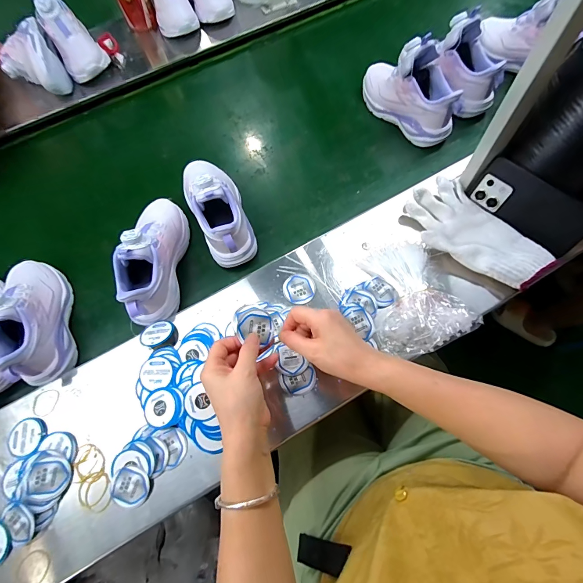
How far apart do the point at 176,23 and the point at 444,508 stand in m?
0.971

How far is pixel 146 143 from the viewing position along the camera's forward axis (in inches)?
26.36

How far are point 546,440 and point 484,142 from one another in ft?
1.283

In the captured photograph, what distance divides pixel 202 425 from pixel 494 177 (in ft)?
1.799

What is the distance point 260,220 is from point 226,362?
0.290 metres

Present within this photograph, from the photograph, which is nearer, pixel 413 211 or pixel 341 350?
pixel 341 350

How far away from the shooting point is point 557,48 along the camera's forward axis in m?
0.343

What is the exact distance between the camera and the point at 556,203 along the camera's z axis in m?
0.470

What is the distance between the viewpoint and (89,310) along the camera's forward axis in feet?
1.716

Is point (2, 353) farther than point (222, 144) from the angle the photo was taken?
No

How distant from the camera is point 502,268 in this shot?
45.5cm

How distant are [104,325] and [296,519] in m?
0.413

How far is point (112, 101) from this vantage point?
2.338ft

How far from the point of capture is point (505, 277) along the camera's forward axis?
0.454 metres

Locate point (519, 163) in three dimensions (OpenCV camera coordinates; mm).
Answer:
(334, -187, 478)

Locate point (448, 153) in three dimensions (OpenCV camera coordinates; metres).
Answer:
(0.302, -0.266, 0.630)

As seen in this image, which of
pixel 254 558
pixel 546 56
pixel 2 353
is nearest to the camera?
pixel 254 558

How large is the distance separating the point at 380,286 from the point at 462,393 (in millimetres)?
194

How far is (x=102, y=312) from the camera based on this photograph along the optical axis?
52.3 cm

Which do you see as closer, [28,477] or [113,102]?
[28,477]

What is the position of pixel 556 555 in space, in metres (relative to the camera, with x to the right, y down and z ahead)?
(0.176, 0.175, 0.216)

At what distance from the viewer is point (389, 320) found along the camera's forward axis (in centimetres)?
44.8

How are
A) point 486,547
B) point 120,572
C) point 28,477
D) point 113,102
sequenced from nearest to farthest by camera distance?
point 486,547 → point 28,477 → point 120,572 → point 113,102
